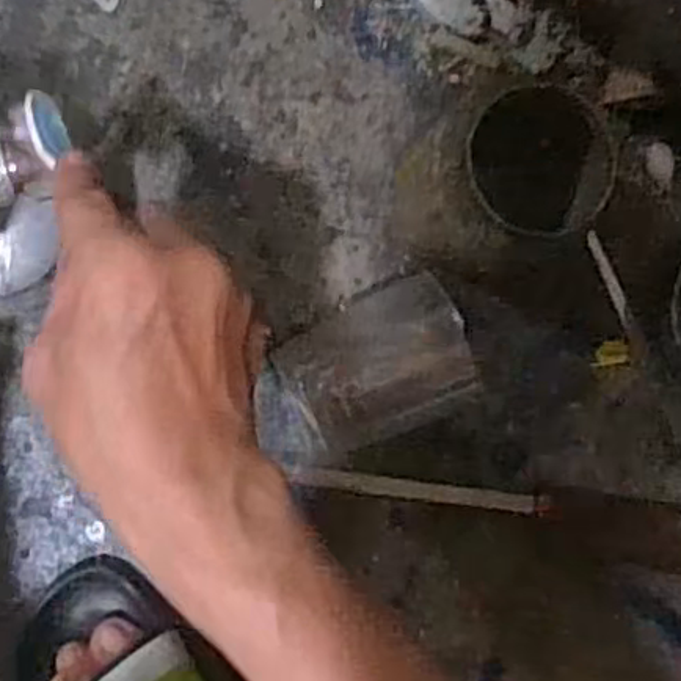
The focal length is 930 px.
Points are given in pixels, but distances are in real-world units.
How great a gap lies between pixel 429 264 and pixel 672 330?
15.8cm

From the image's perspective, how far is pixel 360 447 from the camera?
56.2 centimetres

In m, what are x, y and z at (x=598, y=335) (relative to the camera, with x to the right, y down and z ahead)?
(0.166, -0.005, 0.609)

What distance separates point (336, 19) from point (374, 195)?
0.115 m

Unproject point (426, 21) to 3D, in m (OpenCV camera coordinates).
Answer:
(0.055, -0.206, 0.590)

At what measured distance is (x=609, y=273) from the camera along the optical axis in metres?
0.608

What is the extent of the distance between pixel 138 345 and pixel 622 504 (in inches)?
16.39

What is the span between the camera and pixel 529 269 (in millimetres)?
588

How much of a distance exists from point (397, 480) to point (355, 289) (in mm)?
120

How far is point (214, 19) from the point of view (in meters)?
0.570

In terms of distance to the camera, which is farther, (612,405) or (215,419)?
(612,405)

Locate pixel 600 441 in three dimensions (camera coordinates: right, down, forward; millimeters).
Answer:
(167, 64, 614)

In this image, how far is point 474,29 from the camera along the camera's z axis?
23.31 inches

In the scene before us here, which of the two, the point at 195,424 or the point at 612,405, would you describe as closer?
the point at 195,424

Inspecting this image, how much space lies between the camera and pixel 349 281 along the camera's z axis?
22.79 inches

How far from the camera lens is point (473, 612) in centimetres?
59.4

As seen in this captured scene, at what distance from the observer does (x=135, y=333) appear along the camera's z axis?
296 mm

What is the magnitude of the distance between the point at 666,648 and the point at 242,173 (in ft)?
1.327

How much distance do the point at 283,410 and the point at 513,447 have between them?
5.95 inches

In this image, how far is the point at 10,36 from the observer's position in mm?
548
